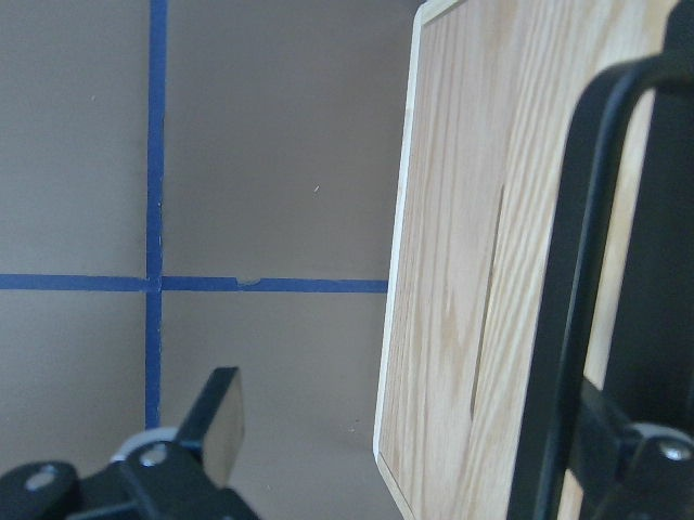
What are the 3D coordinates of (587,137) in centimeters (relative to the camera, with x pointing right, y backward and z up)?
(5.2, -11.4, 2.7)

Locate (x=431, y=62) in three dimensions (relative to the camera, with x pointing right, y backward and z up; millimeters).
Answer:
(47, -320, 124)

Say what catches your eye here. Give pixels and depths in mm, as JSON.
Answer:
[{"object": "black bar handle", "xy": [567, 304], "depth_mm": 117}]

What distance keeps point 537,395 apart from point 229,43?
0.289 meters

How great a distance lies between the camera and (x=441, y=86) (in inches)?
11.87

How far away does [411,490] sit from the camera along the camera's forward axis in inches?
12.72

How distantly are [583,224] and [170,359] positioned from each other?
12.18 inches

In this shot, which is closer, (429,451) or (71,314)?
(429,451)

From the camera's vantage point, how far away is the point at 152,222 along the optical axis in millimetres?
333

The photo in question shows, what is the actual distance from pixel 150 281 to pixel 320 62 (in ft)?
0.609

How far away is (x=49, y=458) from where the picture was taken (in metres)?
0.346

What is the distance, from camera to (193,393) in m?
0.362

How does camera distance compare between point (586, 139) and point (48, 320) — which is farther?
point (48, 320)

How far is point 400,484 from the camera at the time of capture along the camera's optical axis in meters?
0.341

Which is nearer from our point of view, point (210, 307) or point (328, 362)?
point (210, 307)

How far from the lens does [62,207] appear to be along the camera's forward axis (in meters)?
0.318

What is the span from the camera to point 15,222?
31.3 cm

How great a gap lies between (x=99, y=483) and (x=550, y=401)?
101 millimetres
